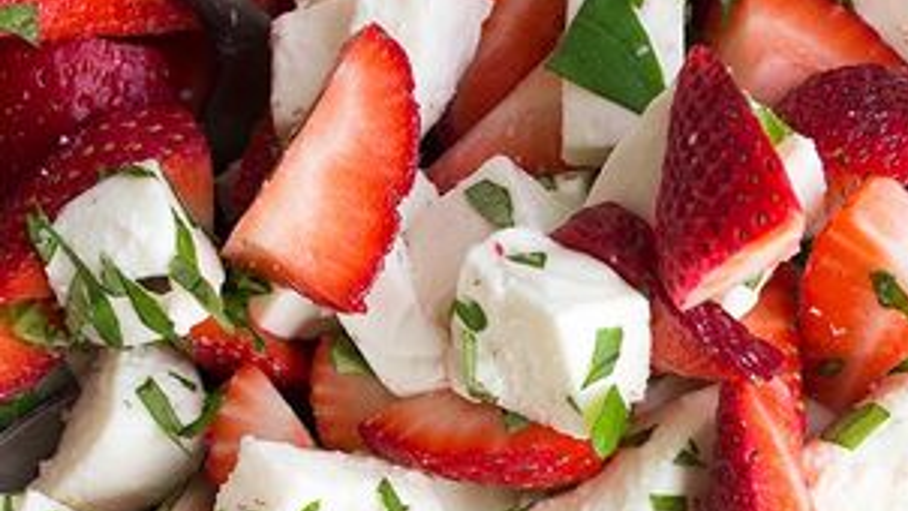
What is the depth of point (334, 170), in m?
0.590
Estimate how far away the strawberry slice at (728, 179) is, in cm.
57.3
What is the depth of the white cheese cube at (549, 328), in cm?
58.0
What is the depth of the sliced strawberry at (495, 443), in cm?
59.1
